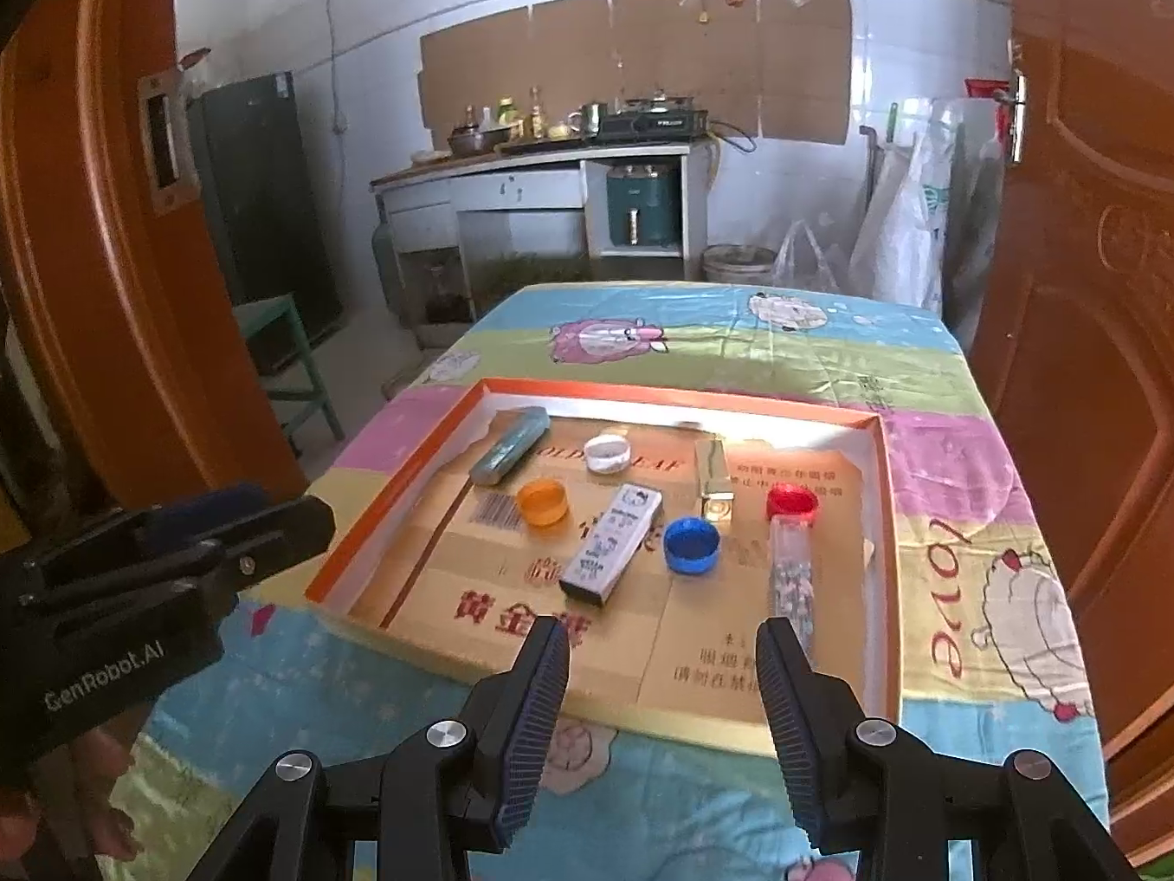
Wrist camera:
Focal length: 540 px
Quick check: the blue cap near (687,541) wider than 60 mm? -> no
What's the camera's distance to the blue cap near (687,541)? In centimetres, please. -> 29.0
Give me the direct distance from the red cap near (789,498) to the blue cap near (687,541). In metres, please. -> 0.068
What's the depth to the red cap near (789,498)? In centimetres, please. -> 31.1
